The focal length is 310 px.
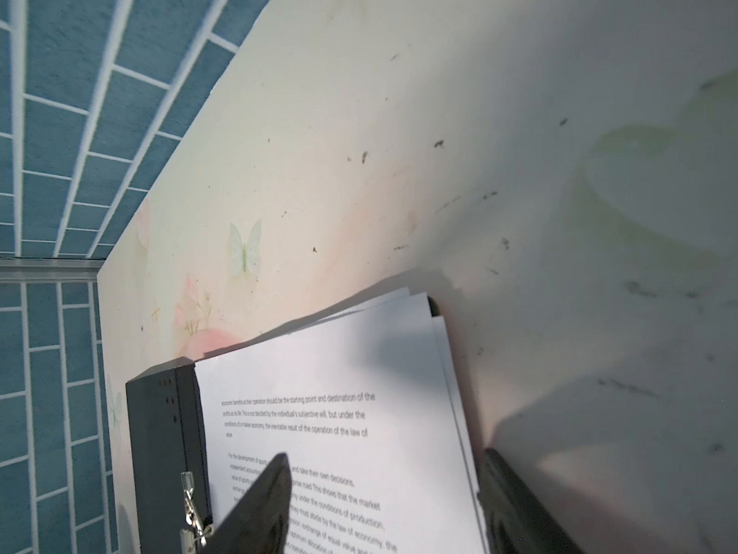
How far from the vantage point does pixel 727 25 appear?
0.202 ft

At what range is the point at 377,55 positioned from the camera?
0.12 meters

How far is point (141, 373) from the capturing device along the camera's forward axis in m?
0.37

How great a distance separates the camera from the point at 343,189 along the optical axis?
0.14 m

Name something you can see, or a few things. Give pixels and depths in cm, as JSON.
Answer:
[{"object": "files", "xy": [336, 407], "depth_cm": 13.2}]

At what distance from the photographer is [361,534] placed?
0.12 metres

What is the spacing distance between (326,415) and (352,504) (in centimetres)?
3.4

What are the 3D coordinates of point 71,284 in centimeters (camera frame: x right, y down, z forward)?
(-53.5, 1.4, 57.5)

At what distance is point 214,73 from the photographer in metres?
0.25

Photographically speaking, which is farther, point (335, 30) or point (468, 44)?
point (335, 30)

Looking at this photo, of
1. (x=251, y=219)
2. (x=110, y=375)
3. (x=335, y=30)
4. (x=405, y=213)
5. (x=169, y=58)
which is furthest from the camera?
(x=110, y=375)

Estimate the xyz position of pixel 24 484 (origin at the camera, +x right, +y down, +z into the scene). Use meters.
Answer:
(-0.532, 0.299, 0.484)

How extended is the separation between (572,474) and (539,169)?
0.249 feet

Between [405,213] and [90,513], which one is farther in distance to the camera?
[90,513]

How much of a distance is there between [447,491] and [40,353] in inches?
28.30

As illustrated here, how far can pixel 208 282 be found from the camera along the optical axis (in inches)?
9.27

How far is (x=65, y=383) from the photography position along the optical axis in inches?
21.27
